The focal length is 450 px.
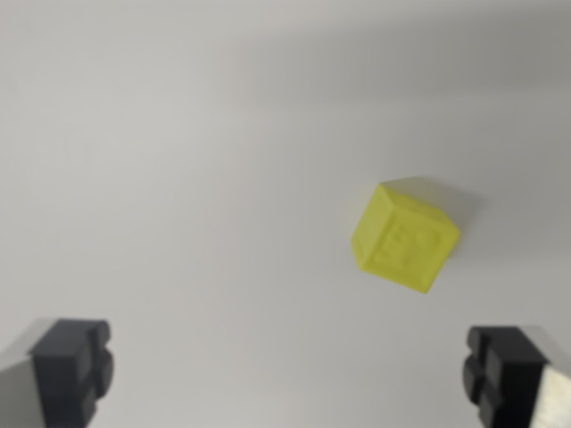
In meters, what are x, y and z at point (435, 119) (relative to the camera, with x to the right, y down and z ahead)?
(0.110, -0.074, 0.348)

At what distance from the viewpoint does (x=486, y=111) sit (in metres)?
0.346

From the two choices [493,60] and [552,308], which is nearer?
[493,60]

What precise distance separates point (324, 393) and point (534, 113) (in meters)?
0.302

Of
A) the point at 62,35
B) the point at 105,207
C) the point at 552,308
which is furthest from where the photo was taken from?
the point at 552,308

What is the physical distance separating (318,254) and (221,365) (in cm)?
14.2

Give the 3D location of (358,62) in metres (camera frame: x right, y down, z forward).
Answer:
(0.049, -0.113, 0.336)

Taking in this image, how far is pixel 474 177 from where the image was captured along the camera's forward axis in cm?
36.2

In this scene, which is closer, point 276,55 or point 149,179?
point 276,55

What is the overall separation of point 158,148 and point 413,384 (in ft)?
1.023

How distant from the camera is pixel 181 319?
40.5 centimetres

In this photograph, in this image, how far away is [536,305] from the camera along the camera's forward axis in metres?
0.397

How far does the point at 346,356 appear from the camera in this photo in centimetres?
41.6

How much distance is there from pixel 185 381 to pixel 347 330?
16.0cm

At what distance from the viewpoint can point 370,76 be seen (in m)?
0.338

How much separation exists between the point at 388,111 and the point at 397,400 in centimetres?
27.1

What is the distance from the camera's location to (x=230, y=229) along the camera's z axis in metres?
0.378

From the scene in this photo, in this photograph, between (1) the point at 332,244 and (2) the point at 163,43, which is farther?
(1) the point at 332,244

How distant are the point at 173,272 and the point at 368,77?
22.7 centimetres

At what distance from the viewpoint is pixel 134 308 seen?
40.2 cm

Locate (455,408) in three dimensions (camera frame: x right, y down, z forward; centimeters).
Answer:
(15.5, 18.5, 43.4)

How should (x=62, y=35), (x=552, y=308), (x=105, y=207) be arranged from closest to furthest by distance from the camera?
1. (x=62, y=35)
2. (x=105, y=207)
3. (x=552, y=308)

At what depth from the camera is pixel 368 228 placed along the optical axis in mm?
345
